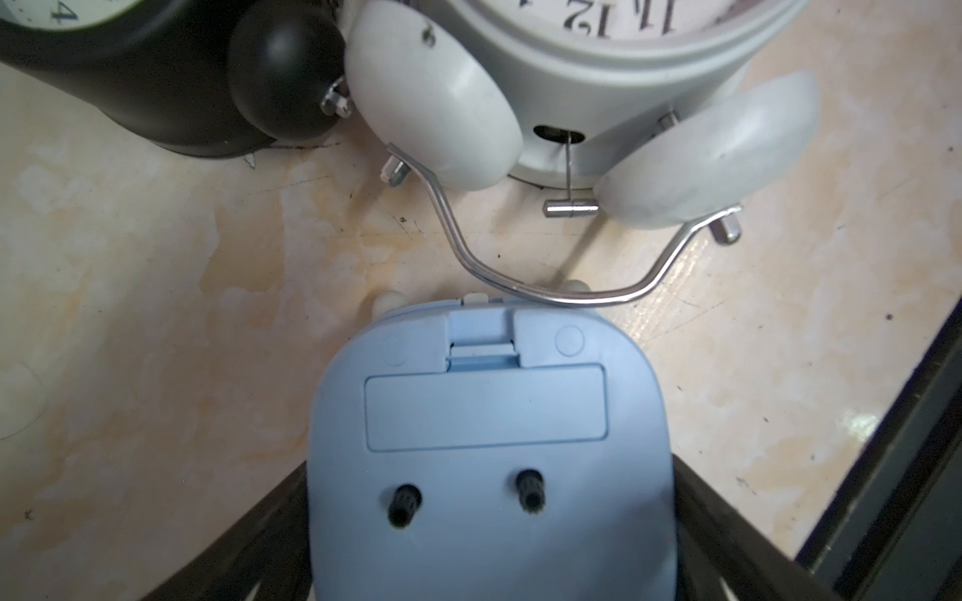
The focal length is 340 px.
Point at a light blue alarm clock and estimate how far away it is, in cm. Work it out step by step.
Position in the image: (489, 442)
Endpoints: (309, 445), (669, 448)
Size in the image = sqrt((669 - 309)**2 + (448 - 445)**2) = 360 px
Actual size ~ 8.6 cm
Depth = focal length * actual size / size in the image = 340 * 8.6 / 360 = 8.1 cm
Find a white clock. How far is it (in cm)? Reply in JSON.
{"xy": [598, 89], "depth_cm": 8.0}
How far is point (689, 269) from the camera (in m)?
0.122
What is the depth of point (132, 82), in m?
0.085
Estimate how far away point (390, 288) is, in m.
0.121
